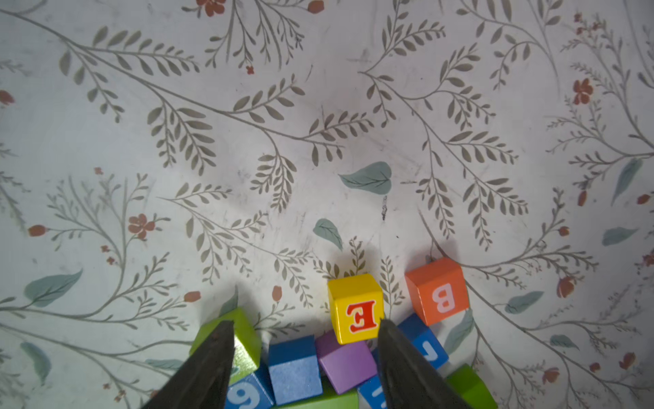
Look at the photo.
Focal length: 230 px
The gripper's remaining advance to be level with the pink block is 0.9 inches.
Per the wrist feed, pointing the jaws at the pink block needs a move down.
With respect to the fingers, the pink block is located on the right.
